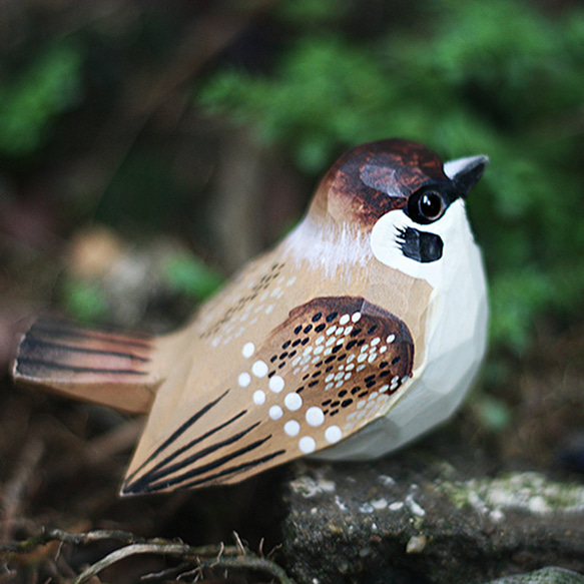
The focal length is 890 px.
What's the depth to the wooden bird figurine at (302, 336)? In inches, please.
The wooden bird figurine at (302, 336) sits about 6.9 in away.
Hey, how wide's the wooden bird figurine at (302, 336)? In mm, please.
About 45 mm across.
